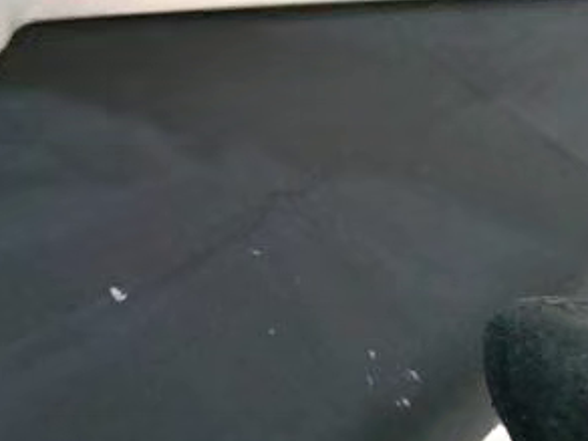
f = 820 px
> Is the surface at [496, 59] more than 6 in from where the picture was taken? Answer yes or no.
Yes.
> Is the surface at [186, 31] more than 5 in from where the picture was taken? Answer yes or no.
Yes.
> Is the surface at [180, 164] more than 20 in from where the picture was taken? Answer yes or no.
No.
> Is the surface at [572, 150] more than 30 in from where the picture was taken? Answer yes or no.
No.
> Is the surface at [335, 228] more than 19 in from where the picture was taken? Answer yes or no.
No.
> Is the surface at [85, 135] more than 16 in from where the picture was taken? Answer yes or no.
No.
